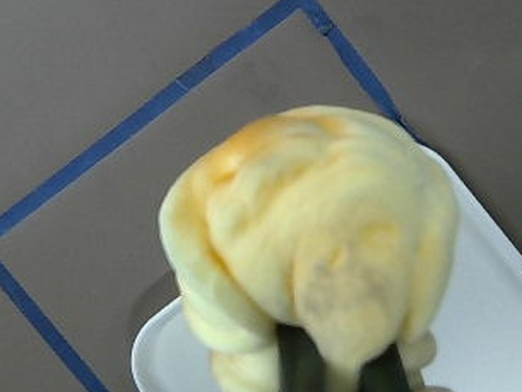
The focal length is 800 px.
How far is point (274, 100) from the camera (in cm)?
45.1
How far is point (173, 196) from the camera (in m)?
0.174
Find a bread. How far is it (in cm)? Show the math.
Position in the image: (315, 221)
Endpoints: (164, 200), (431, 342)
Span in the image = sqrt((431 - 164)^2 + (342 - 200)^2) = 302 px
True span ≈ 6.3 cm
Distance from the camera = focal length * true span / span in the image = 800 * 6.3 / 302 = 16.7 cm
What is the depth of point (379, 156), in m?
0.171
